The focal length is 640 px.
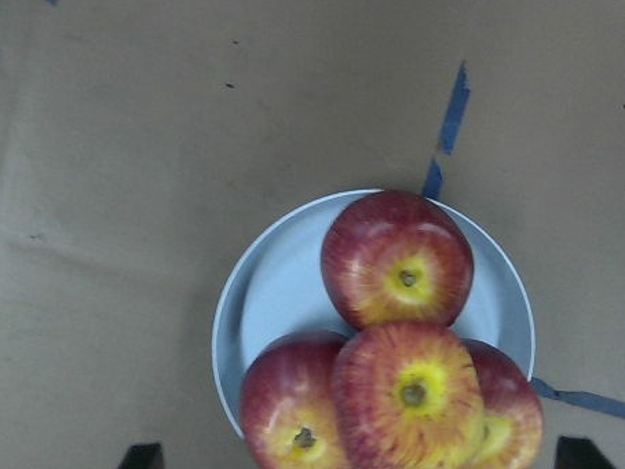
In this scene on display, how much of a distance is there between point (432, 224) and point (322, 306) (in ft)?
0.314

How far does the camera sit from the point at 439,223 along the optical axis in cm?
30.6

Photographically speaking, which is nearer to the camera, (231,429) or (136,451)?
(136,451)

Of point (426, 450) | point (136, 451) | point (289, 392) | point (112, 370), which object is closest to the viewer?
point (136, 451)

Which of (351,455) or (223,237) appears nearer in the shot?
(351,455)

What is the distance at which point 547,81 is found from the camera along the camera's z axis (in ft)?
1.189

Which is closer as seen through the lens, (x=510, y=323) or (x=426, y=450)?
(x=426, y=450)

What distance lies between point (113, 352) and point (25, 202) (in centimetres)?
10.1

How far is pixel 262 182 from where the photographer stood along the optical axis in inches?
14.41

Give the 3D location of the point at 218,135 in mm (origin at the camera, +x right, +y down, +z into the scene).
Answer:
(-54, -57, 362)

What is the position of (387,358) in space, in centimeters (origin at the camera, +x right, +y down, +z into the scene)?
(3.1, 5.1, 26.3)

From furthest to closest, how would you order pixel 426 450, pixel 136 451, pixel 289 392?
pixel 289 392 → pixel 426 450 → pixel 136 451

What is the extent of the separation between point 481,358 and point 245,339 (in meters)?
0.133

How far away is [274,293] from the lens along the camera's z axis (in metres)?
0.369

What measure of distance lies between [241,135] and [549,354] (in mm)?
225

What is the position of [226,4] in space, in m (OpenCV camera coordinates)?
(-0.048, -0.128, 0.352)

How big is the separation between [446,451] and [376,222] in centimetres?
10.8

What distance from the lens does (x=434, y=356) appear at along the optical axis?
0.263 m

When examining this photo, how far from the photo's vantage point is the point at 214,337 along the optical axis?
0.357m

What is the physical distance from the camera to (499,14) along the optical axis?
35.6 cm

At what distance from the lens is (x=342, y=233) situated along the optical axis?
31.0 cm

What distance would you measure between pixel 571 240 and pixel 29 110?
12.65 inches

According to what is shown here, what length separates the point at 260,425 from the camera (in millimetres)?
316
